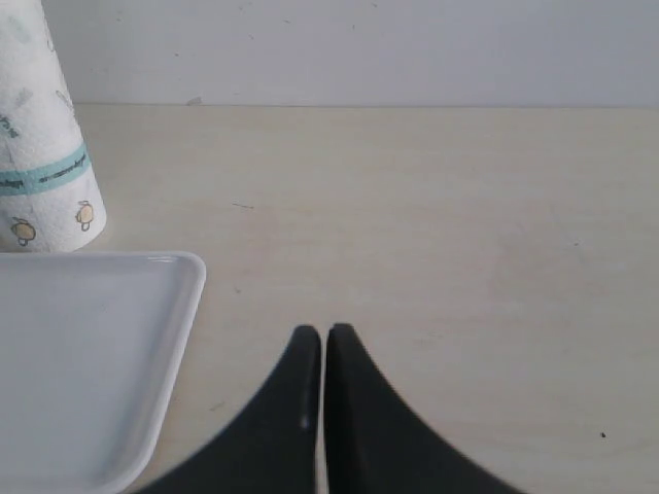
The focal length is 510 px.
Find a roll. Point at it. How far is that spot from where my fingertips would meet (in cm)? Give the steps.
Where the fingertips would meet: pixel (325, 361), depth ≈ 12.0 cm
Roll: pixel (46, 154), depth ≈ 38.0 cm
Ahead = object depth - fingertip depth = 38.0 - 12.0 = 26.0 cm
Right of the fingertips ≈ -20.8 cm
Down from the fingertips ≈ -8.5 cm
Distance = sqrt(ahead^2 + right^2 + down^2) = sqrt(26.0^2 + (-20.8)^2 + (-8.5)^2) = 34.4 cm
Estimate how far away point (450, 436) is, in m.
0.286
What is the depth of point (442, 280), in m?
0.389
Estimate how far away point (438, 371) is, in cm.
32.2
